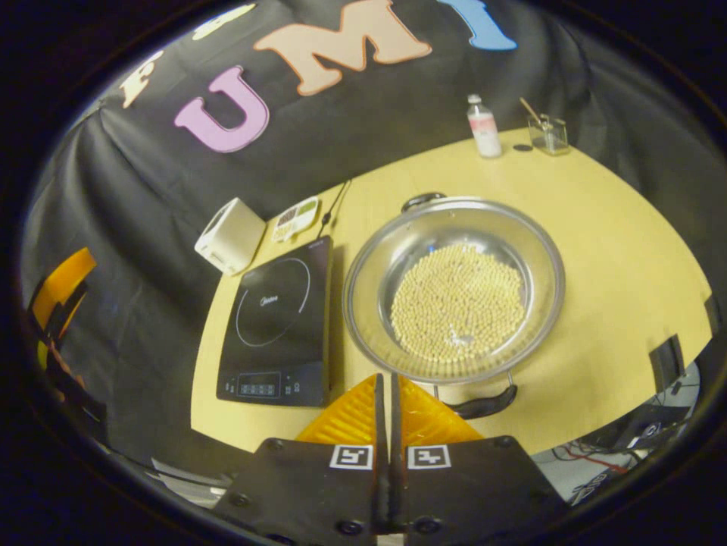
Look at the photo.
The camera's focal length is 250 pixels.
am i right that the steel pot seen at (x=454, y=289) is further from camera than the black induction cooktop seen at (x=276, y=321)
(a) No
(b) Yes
(a) No

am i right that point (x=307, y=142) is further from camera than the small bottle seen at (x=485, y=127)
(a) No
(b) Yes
(b) Yes

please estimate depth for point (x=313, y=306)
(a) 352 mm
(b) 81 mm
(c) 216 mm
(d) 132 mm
(a) 352 mm

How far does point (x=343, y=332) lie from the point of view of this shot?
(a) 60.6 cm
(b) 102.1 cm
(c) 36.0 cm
(c) 36.0 cm

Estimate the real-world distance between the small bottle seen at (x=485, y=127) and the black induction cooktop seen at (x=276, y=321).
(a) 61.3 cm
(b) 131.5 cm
(a) 61.3 cm

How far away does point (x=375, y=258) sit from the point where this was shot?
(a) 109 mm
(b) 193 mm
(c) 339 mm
(c) 339 mm

